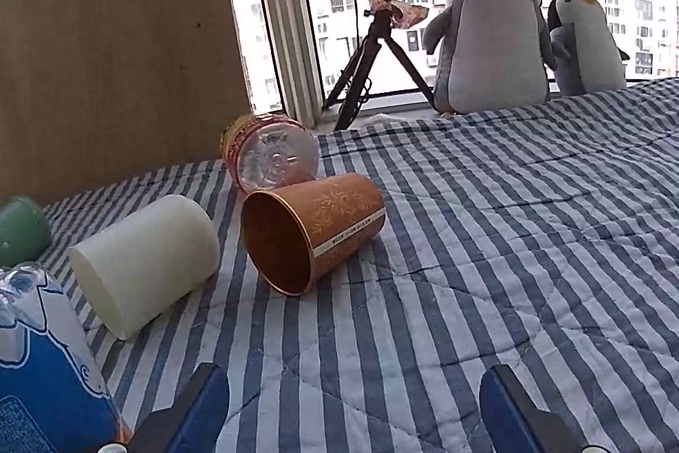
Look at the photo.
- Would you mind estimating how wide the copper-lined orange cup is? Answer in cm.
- 6.0 centimeters
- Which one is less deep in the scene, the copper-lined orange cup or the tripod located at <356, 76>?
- the copper-lined orange cup
